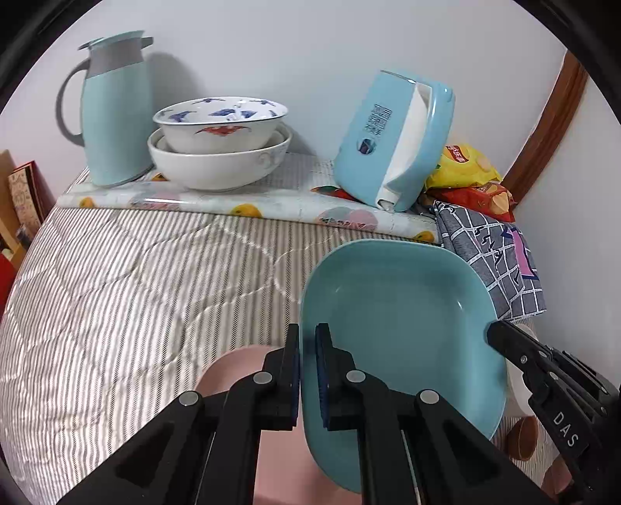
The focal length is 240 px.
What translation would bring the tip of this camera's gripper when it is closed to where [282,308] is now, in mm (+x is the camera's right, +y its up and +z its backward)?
(-23, -4, -96)

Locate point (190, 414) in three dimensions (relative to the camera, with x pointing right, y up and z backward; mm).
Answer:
(-35, -45, -56)

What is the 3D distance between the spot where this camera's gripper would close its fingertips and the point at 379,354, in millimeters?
49

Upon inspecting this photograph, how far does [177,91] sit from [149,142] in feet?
0.539

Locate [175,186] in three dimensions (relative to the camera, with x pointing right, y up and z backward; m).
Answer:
(-0.173, 0.107, -0.266)

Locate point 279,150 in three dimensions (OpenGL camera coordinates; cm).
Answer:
(-3.2, 14.0, -25.7)

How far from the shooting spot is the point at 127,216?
0.244m

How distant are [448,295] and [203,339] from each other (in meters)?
0.206

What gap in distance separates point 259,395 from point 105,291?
23.1 cm

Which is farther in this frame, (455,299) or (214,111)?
(214,111)

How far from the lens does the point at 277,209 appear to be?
0.275 meters

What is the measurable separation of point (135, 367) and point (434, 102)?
39.3 cm

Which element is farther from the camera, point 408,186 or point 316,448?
point 408,186

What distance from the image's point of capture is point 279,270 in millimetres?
251

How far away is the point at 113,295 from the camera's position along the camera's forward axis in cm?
18.7

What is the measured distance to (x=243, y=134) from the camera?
8.80 inches

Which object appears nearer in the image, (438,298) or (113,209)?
(438,298)

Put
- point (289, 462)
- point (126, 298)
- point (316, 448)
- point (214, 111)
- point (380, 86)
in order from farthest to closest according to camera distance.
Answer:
point (214, 111)
point (380, 86)
point (126, 298)
point (289, 462)
point (316, 448)

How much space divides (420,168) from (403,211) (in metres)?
0.126

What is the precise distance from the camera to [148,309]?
19.1 centimetres

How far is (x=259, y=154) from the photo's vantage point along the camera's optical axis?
0.235 meters

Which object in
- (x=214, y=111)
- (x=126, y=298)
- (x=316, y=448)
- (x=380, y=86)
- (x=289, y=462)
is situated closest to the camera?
(x=316, y=448)

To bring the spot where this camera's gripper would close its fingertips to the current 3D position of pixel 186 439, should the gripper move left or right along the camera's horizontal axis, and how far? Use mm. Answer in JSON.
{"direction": "left", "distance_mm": 33}

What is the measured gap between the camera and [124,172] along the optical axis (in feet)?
0.850

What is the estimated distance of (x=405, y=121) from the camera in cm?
23.2

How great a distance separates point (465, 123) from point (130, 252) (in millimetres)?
624

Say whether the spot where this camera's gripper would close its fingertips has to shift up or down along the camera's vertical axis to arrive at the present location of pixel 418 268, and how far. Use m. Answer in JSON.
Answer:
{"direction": "up", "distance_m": 0.035}
